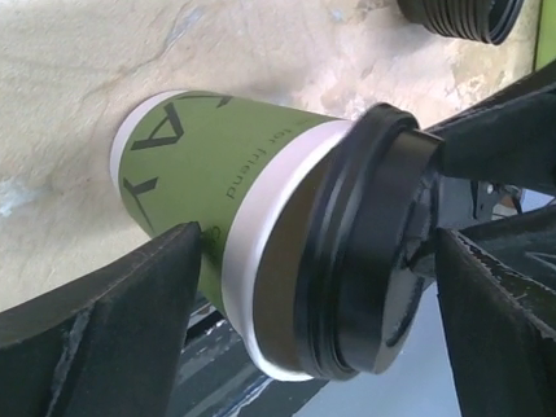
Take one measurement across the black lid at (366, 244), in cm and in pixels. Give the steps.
Real size: about 8.4 cm
Endpoints: (344, 377), (389, 106)
Size in pixels = sqrt((389 - 344)^2 + (377 - 106)^2) = 275 px
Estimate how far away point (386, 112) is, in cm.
15.8
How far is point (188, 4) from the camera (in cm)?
21.8
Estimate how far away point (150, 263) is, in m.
0.11
